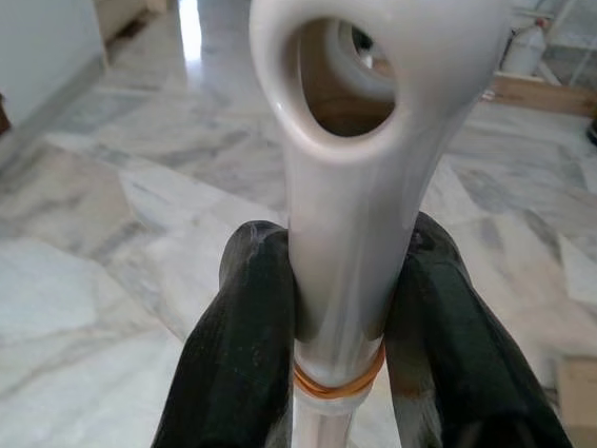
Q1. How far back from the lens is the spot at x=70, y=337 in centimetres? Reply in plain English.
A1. I'd say 84.6 centimeters.

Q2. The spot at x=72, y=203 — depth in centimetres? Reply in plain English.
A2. About 109.3 centimeters.

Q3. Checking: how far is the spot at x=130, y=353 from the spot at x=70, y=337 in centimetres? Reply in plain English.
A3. About 12.6 centimeters.

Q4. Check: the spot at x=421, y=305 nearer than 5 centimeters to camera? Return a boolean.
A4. false

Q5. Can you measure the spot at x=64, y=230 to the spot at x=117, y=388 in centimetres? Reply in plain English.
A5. It's about 43.2 centimeters.

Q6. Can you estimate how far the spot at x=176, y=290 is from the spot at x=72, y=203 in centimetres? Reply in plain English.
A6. Estimated: 39.7 centimeters.

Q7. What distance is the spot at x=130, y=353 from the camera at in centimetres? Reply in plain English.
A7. Roughly 83.4 centimeters.

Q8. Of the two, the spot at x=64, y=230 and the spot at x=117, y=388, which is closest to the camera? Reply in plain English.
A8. The closer one is the spot at x=117, y=388.

